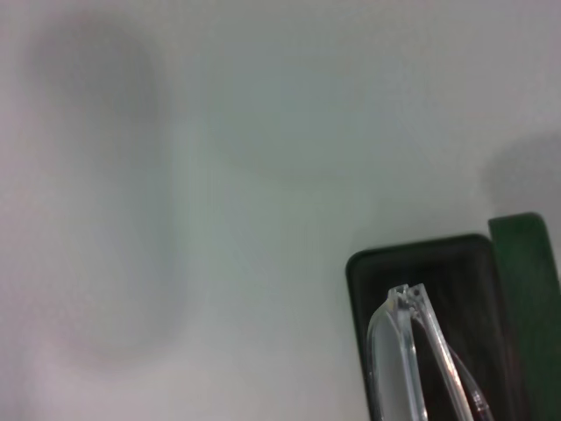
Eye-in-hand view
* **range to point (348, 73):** 10.9 in
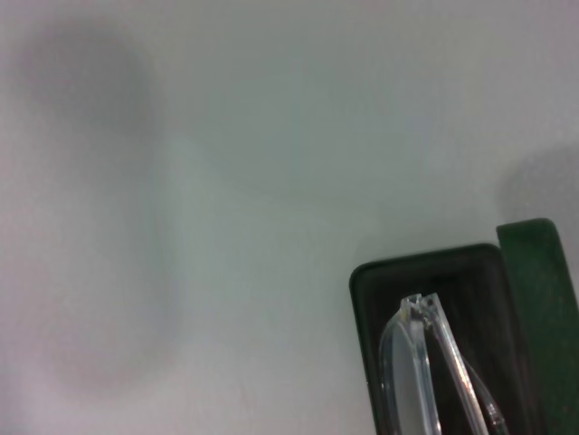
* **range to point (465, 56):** 10.7 in
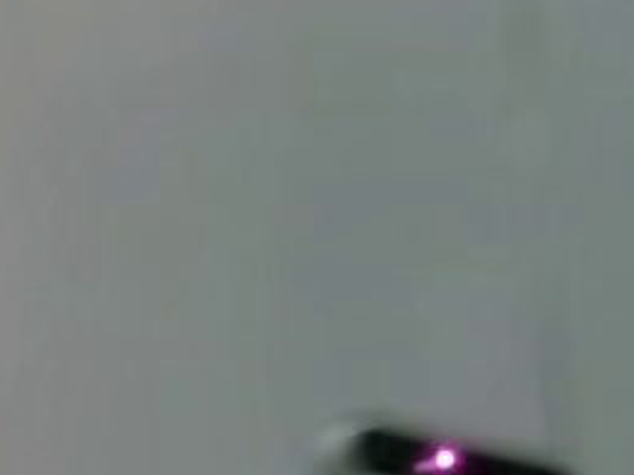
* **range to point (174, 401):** 32.0 in
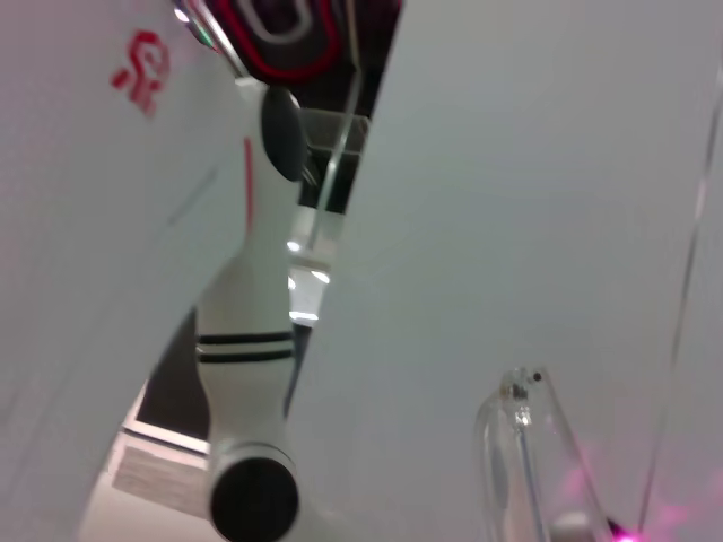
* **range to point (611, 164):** 32.7 in
